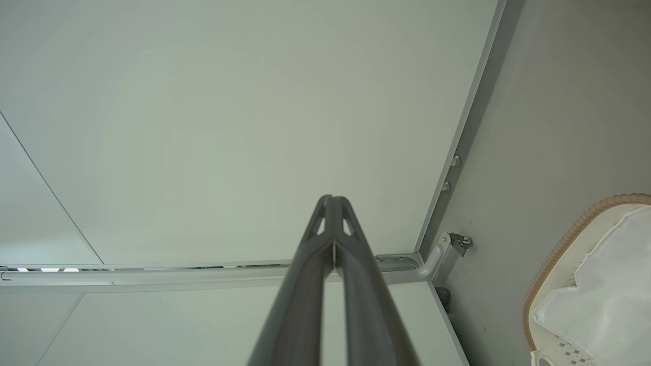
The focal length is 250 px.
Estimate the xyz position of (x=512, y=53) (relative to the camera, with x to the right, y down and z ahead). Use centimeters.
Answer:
(44.3, -30.6, 57.3)

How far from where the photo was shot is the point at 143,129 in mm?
598

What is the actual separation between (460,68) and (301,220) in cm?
60.6

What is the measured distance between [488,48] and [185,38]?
26.53 inches

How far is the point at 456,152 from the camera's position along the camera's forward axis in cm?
80.1

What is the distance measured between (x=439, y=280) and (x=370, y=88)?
2.426 feet

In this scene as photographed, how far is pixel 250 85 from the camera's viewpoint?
0.575 m

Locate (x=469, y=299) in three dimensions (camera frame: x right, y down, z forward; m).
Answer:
(0.438, 0.355, 0.748)

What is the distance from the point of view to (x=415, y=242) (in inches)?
36.53

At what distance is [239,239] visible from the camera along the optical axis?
0.835 meters

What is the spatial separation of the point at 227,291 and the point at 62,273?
0.565m

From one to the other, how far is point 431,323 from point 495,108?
62.5 centimetres

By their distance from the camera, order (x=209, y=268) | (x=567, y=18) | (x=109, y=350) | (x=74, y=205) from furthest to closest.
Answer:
(x=209, y=268) > (x=74, y=205) > (x=109, y=350) > (x=567, y=18)

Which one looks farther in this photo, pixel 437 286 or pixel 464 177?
pixel 437 286

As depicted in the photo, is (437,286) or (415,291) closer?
(415,291)

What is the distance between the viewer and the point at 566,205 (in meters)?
0.454

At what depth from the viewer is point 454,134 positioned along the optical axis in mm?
687

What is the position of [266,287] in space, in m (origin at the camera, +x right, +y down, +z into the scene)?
(-0.188, 0.341, 0.802)

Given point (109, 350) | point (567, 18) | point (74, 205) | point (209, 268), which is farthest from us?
point (209, 268)

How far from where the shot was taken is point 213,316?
2.359 feet

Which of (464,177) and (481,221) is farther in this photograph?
(464,177)

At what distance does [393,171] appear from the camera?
2.436 ft

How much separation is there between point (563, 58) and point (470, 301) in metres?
0.661
